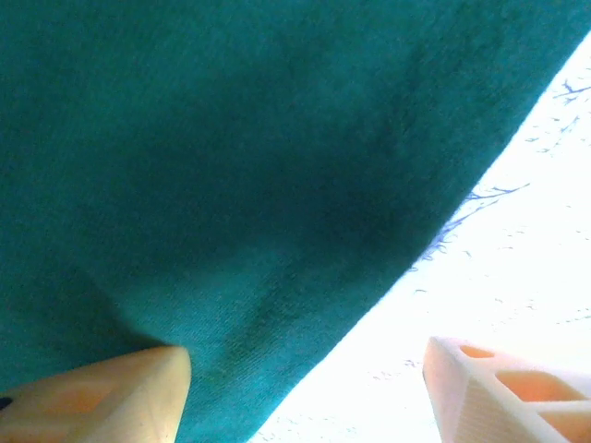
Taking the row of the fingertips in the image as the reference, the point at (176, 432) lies below it.
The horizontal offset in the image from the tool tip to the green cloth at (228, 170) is 1.5 cm left.
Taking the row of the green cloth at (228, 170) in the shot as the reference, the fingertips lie below it.
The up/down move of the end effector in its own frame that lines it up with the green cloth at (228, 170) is 5.1 cm up.
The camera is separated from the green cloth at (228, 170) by 6.8 cm.
